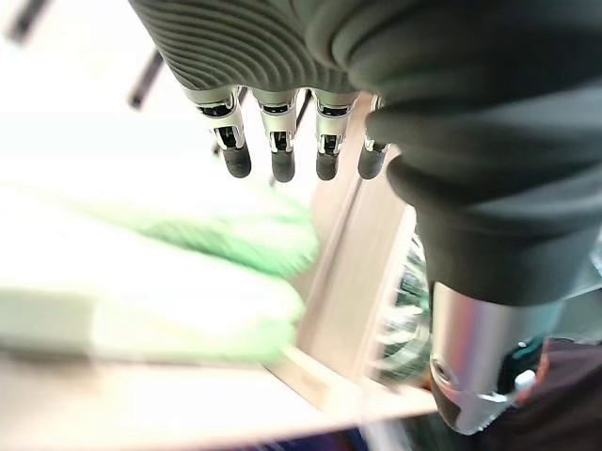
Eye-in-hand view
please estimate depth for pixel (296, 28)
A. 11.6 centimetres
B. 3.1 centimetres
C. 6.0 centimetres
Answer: C. 6.0 centimetres
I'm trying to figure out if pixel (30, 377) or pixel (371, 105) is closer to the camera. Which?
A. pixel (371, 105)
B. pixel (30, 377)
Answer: B. pixel (30, 377)
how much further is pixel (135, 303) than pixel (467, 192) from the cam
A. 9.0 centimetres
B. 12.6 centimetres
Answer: B. 12.6 centimetres
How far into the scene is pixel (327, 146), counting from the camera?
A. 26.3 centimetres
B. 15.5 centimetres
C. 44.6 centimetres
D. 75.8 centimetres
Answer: B. 15.5 centimetres
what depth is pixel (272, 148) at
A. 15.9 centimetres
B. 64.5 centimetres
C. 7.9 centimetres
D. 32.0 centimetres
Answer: A. 15.9 centimetres
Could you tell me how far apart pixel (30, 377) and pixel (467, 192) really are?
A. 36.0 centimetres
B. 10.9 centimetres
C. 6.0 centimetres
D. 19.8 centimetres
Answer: D. 19.8 centimetres
